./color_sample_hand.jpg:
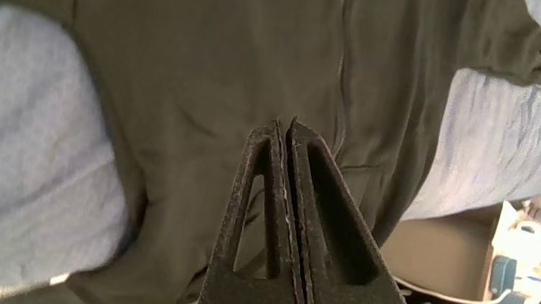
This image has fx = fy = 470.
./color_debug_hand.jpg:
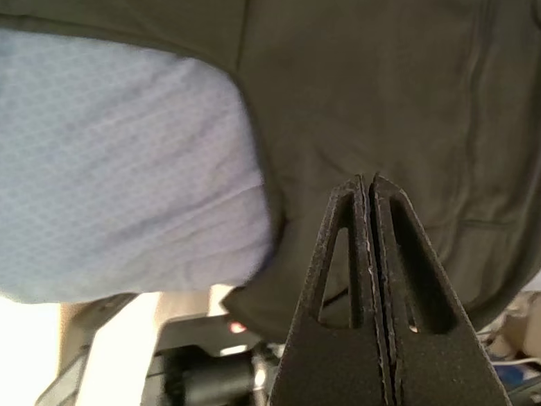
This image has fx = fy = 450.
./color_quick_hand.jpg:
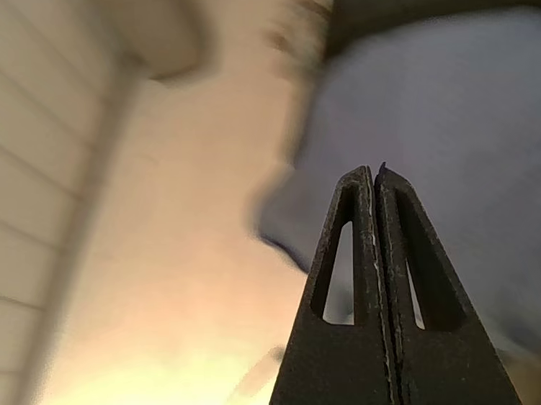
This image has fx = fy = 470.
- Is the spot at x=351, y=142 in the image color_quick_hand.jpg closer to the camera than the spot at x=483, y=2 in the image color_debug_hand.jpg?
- Yes
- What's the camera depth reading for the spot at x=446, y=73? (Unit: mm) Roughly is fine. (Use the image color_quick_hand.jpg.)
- About 356 mm
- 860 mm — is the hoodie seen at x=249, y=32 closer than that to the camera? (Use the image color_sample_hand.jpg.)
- Yes
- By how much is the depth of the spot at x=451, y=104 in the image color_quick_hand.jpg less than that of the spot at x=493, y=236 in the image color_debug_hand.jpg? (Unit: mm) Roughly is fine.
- 173 mm
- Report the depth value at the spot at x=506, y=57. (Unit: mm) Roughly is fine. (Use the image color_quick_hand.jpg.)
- About 344 mm
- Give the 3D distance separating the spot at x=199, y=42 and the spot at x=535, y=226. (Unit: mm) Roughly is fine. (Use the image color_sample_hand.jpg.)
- About 1321 mm
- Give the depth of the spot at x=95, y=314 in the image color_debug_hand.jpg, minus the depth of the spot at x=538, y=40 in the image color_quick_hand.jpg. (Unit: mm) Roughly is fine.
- 401 mm
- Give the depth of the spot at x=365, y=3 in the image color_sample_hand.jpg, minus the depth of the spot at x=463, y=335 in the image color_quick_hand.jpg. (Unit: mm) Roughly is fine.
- 391 mm
